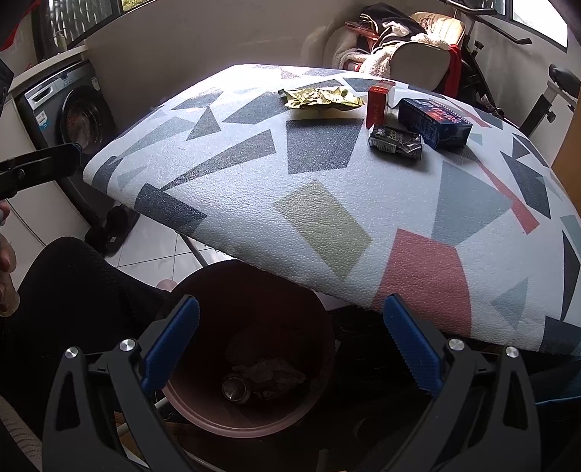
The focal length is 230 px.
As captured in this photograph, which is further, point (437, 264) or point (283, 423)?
point (283, 423)

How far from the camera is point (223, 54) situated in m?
0.907

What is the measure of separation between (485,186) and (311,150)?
21.7 cm

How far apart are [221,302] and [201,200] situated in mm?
234

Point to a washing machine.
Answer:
[73,113]

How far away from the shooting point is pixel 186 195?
215 millimetres

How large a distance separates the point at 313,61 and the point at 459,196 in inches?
49.77

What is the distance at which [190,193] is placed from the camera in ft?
0.709

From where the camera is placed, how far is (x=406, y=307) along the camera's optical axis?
0.307 feet

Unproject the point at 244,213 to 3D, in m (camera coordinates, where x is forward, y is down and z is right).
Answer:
(0.193, -0.019, -0.039)

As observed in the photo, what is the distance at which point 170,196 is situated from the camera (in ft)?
0.714

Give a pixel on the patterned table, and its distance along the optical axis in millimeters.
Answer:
(329,188), 204 millimeters

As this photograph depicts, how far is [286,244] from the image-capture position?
0.172 metres

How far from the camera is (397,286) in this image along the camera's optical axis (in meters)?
0.145

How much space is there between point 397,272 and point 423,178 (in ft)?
0.398

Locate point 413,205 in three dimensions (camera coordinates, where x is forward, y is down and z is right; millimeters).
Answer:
(184, -27, 110)

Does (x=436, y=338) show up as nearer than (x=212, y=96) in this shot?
Yes

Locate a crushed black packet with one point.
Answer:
(396, 142)

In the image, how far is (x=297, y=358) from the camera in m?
0.380

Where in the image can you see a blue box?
[434, 122]

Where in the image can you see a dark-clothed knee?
[68,293]

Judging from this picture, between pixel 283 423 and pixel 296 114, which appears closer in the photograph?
pixel 283 423

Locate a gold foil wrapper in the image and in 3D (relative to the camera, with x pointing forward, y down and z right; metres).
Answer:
(322,98), at (0.284, -0.196, 0.045)
